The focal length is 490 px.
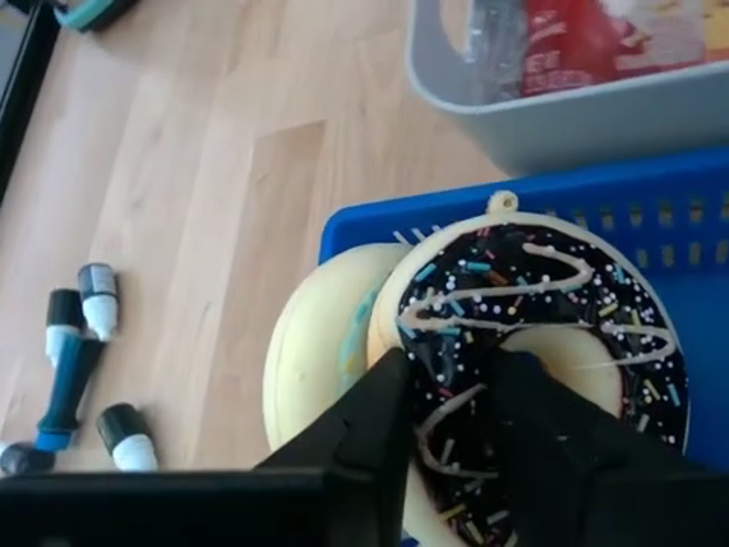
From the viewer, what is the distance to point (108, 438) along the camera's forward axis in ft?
0.834

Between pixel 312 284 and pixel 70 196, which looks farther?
pixel 70 196

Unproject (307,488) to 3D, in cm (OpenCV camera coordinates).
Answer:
(-0.4, 1.6, 3.6)

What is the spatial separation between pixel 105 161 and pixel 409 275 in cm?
34.0

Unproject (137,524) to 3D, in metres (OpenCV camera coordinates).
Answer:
(-0.017, 0.019, 0.038)

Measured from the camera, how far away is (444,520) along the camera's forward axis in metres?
0.092

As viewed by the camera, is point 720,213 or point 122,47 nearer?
point 720,213

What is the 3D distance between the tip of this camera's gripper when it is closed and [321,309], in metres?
0.032

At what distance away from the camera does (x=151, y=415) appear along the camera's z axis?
0.878ft

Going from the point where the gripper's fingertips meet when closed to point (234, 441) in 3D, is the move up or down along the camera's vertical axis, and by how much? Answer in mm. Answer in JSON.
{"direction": "down", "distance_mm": 58}

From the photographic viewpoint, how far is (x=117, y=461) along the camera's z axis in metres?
0.249

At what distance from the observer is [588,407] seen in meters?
0.073

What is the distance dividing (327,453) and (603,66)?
0.428 feet

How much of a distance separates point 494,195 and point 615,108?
36mm

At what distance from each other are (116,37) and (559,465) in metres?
0.476

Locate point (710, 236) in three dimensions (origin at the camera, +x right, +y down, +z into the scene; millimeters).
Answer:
(94, -10, 126)

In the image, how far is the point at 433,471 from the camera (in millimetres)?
92

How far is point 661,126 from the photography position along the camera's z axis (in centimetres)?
10.4

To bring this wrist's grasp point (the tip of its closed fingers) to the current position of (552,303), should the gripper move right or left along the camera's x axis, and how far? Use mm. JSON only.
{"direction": "right", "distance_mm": 20}

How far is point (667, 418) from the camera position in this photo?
96mm

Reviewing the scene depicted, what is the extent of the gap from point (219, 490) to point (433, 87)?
11.5cm

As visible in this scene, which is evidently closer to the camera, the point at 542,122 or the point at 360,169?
the point at 542,122

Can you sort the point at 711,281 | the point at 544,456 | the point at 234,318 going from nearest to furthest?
1. the point at 544,456
2. the point at 711,281
3. the point at 234,318

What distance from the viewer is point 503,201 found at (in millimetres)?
124

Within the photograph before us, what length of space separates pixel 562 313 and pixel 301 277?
0.157 metres

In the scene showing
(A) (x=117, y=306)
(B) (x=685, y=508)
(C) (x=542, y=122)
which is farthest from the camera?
(A) (x=117, y=306)

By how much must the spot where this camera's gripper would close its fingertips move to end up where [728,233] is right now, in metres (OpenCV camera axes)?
(0.079, -0.031, 0.016)
